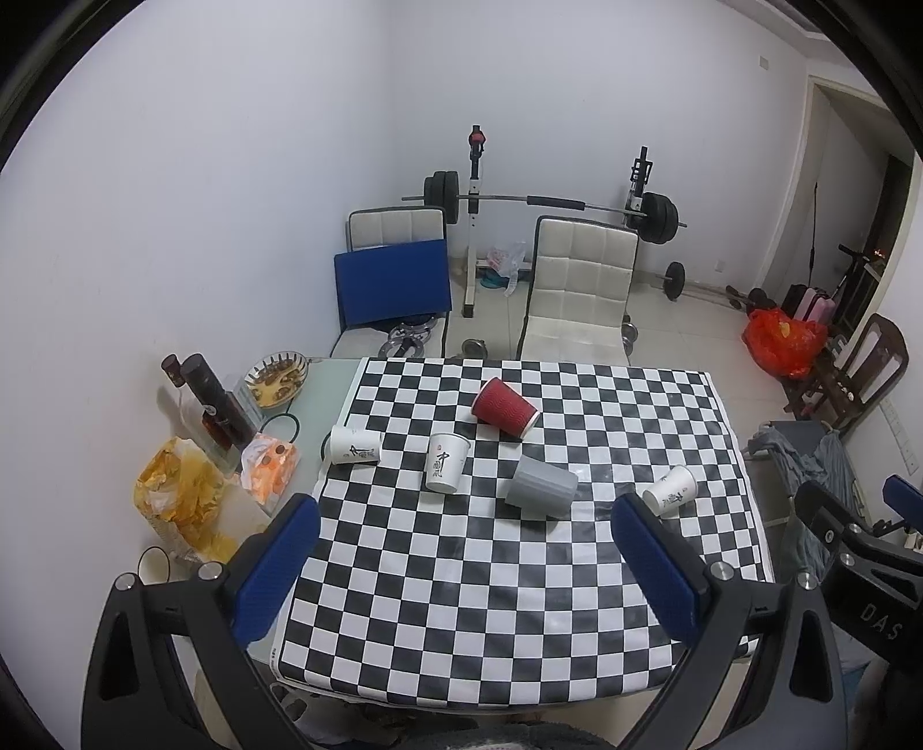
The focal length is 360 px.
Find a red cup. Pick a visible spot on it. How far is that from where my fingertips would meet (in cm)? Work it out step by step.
Where the fingertips would meet: pixel (466, 486), depth ≈ 13.1 cm
Red cup: pixel (498, 404), depth ≈ 62.2 cm
Ahead = object depth − fingertip depth = 62.2 − 13.1 = 49.1 cm
Right of the fingertips ≈ 5.4 cm
Down from the fingertips ≈ -1.6 cm
Distance = √(ahead² + right² + down²) = √(49.1² + 5.4² + (-1.6)²) = 49.4 cm
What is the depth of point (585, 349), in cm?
126.3
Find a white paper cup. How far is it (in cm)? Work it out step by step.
Position in the image: (447, 454)
Edge pixels: (438, 492), (452, 433)
Size in pixels = √((452 − 438)² + (492 − 433)²) = 61 px
True size ≈ 9.9 cm
Distance from the camera = focal length × true size ÷ size in pixels = 360 × 9.9 ÷ 61 = 58.4 cm
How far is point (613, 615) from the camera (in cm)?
43.3
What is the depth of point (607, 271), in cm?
121.6
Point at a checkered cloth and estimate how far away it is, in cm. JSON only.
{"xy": [466, 602], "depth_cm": 46.1}
